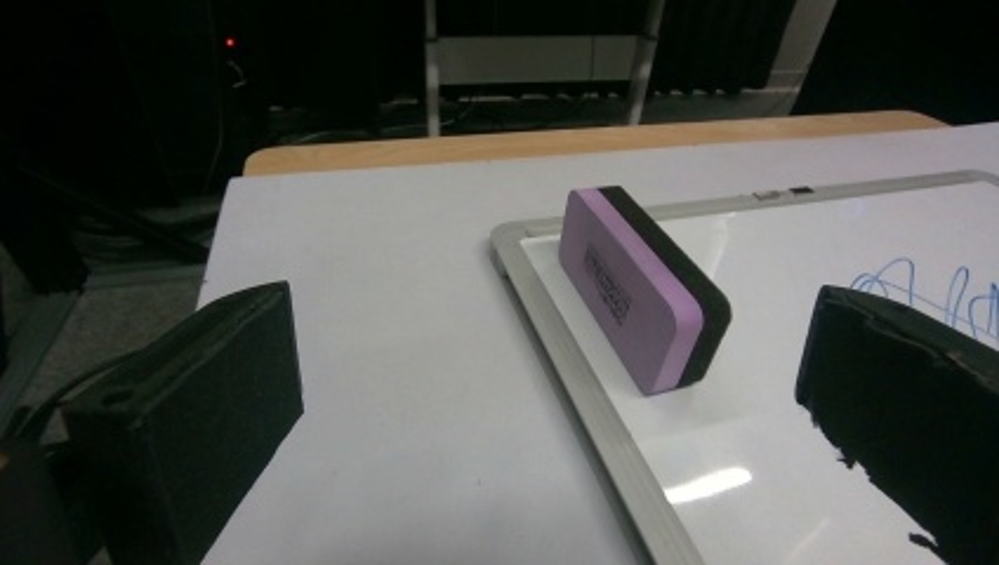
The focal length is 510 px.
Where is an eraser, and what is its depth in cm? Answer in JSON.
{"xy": [660, 311], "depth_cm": 20.9}
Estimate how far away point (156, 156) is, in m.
1.188
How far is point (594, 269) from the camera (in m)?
0.260
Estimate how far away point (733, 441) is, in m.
0.215
